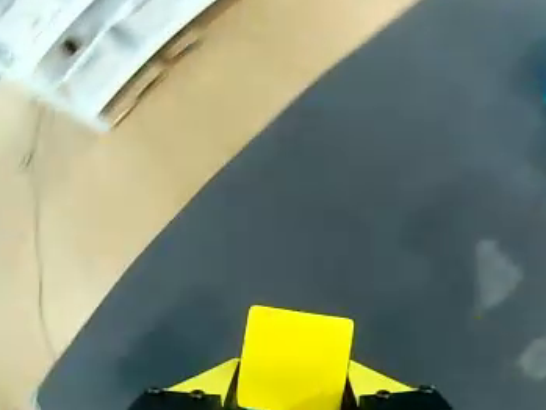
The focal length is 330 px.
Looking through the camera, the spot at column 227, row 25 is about 52.3 inches away.
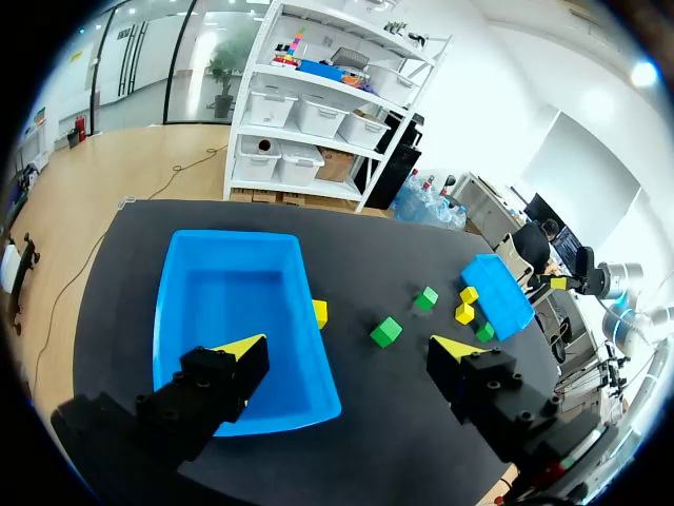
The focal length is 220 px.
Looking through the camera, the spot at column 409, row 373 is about 11.7 inches away.
